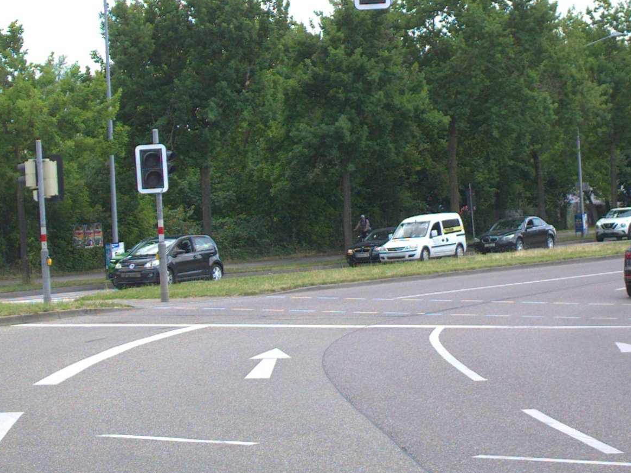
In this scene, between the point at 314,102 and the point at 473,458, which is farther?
the point at 314,102

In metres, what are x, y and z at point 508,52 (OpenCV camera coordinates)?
(8.14, -7.73, 78.36)

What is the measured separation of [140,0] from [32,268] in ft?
32.4

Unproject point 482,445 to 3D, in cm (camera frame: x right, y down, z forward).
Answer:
(112, 139, 1241)

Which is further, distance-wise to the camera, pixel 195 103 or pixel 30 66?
pixel 195 103

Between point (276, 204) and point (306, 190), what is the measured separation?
147 cm

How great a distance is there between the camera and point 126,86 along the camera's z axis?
57.7 metres

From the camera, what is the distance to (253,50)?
6272cm

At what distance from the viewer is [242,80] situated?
62.2m

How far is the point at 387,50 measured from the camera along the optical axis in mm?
73177

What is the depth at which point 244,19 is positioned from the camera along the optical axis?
62.2m

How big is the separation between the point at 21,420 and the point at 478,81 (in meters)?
64.5

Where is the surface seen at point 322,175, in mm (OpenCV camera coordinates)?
(301, -2573, 78414)

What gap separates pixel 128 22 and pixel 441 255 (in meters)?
14.5

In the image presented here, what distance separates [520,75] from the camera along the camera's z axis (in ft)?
256

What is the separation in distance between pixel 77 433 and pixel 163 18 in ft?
169

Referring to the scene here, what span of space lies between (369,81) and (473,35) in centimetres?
676

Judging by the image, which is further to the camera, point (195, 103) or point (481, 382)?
point (195, 103)

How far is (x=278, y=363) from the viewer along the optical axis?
66.9 feet

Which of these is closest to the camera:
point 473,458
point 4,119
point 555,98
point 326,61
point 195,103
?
point 473,458

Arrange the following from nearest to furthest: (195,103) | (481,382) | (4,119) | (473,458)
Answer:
1. (473,458)
2. (481,382)
3. (4,119)
4. (195,103)

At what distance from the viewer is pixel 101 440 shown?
13.4 m

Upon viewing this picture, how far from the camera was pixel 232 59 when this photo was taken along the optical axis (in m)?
62.6
